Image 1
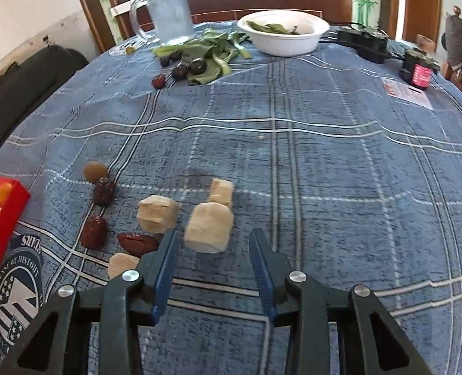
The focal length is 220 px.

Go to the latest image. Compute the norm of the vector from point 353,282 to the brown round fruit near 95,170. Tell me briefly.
roughly 219 millimeters

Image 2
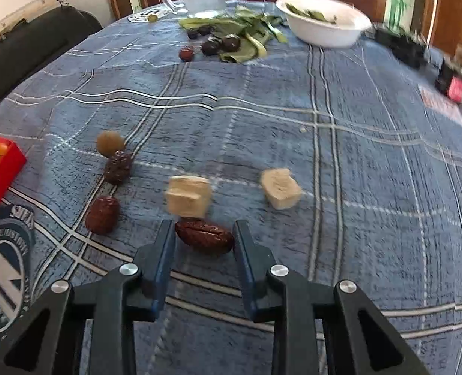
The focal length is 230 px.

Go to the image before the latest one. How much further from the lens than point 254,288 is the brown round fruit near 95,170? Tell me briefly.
Approximately 51 millimeters.

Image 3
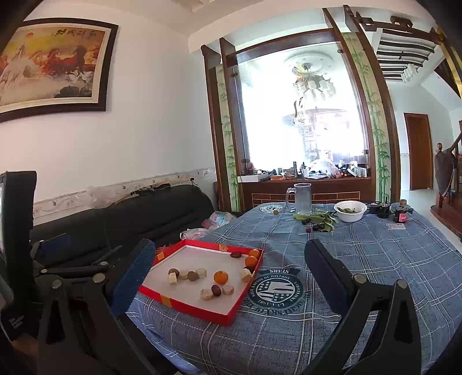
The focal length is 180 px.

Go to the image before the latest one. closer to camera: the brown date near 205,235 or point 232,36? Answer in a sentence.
That's the brown date near 205,235.

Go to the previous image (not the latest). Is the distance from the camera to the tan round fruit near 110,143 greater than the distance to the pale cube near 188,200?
yes

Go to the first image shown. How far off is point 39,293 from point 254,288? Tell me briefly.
Around 177 millimeters.

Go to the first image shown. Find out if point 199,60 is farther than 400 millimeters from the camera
no

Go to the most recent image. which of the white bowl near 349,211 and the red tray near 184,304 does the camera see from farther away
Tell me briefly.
Looks like the white bowl.

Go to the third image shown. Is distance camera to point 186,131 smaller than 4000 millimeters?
yes

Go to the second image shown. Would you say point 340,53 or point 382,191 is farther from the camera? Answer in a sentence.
Point 340,53 is the farther one.

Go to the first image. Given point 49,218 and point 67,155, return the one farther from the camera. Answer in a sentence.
Point 67,155 is deeper.

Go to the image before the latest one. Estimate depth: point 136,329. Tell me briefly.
100 millimeters.

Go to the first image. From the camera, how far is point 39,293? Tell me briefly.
Roughly 118 millimeters from the viewpoint.

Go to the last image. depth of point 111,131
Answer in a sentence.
I'd estimate 1093 millimeters.

